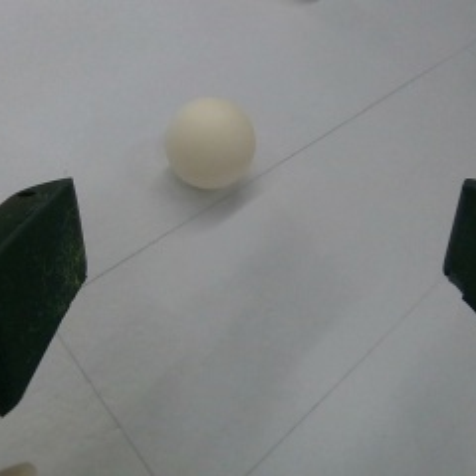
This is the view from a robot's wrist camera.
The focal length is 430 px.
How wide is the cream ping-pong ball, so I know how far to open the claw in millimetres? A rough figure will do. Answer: 38 millimeters
